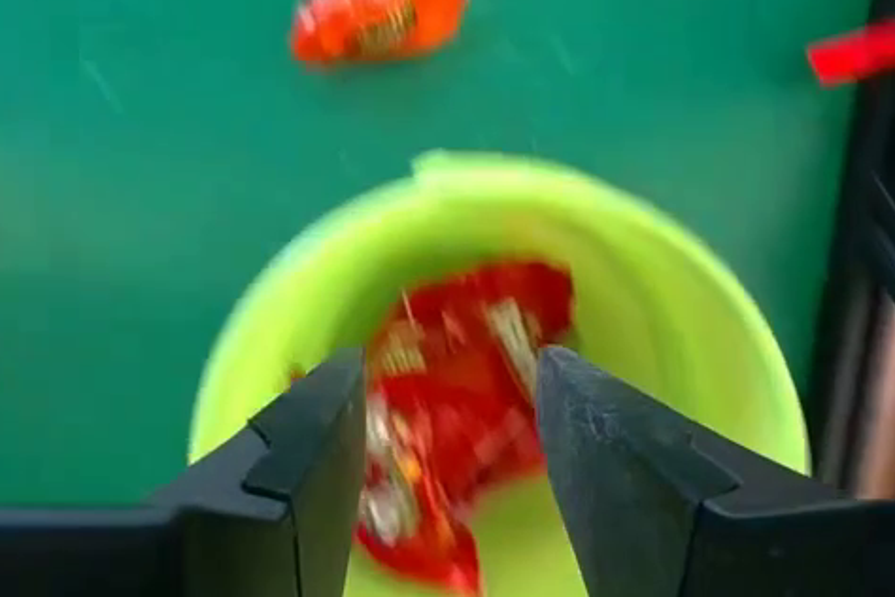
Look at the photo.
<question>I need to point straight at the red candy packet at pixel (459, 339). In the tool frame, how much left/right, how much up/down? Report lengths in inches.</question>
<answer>To line the gripper up with the red candy packet at pixel (459, 339) in its own frame, it should move 0.3 in to the right and 1.8 in down.</answer>
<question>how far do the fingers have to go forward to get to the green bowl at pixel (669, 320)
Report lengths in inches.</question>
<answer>Counting only the direction the gripper points, the green bowl at pixel (669, 320) is ahead of the jaw tips by 2.5 in.</answer>
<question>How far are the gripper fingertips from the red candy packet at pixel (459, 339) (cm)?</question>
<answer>Distance from the claw tips to the red candy packet at pixel (459, 339) is estimated at 12.0 cm.</answer>
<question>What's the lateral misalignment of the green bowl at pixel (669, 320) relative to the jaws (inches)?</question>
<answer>The side offset from the fingertips to the green bowl at pixel (669, 320) works out to 2.5 in to the right.</answer>
